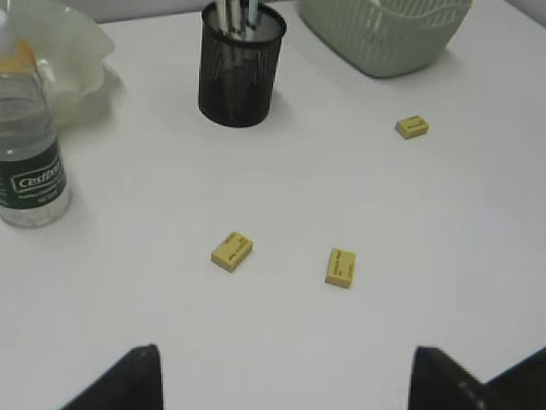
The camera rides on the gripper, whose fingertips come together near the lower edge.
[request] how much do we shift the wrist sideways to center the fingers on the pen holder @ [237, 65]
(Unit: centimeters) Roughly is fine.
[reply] 4 cm left, roughly.
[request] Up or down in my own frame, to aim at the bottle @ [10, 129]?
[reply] Up in the wrist-cam view.
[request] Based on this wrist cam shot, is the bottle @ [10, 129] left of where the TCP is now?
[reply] yes
